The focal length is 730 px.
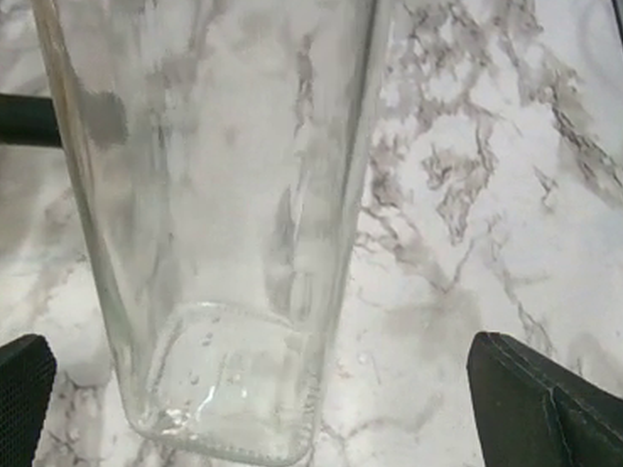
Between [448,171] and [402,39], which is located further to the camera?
[402,39]

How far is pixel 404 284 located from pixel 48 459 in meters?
0.21

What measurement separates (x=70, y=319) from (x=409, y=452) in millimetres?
207

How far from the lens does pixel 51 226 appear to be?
0.46m

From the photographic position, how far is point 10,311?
16.80 inches

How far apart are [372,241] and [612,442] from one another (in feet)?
1.11

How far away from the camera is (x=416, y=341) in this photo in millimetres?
388

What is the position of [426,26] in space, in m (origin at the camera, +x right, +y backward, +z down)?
(0.081, -0.526, -0.147)

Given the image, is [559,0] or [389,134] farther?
[559,0]

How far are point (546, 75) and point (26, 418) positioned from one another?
1.418 ft

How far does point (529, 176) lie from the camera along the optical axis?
0.44 m

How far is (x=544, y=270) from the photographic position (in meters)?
0.40

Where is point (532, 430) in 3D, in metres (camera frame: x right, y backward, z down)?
(0.035, -0.114, 0.031)

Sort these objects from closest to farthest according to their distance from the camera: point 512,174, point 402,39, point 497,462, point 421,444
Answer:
point 497,462 → point 421,444 → point 512,174 → point 402,39

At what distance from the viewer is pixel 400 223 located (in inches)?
17.01

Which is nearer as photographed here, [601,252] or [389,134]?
[601,252]

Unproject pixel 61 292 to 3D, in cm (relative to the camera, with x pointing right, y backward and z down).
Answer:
(-14.9, -43.0, 3.5)

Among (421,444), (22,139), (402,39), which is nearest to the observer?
(421,444)

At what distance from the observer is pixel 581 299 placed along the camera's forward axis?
0.39m

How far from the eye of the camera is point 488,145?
45.8 centimetres

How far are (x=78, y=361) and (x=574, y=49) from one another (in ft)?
1.23

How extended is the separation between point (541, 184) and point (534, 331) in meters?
0.10

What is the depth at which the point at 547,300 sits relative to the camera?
394 mm
